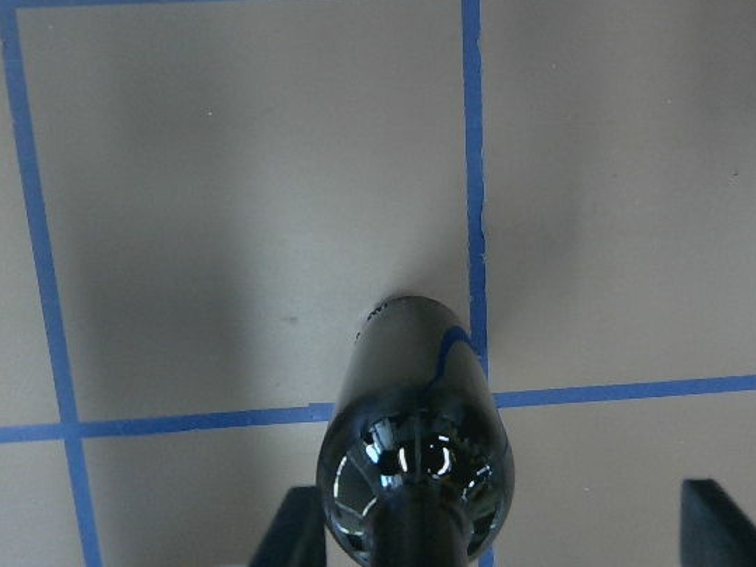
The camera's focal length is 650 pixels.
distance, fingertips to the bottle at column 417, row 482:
58 millimeters
